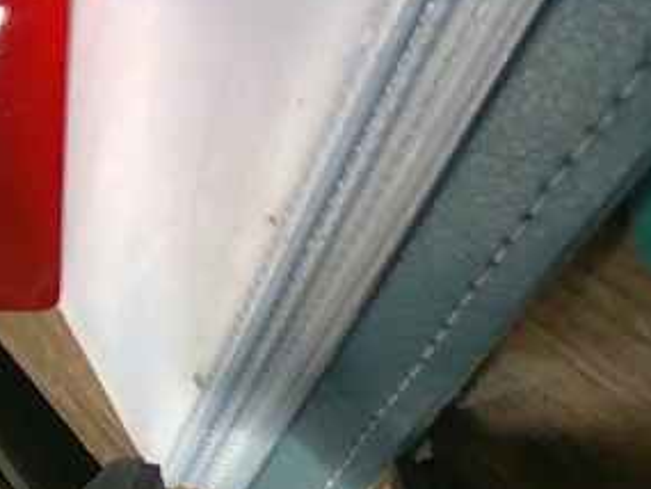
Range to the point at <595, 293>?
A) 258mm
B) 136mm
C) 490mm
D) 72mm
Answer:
D)
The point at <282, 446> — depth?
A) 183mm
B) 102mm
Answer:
B)
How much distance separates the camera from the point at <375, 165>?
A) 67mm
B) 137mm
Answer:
A)
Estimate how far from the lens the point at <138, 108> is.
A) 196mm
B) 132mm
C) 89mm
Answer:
C)
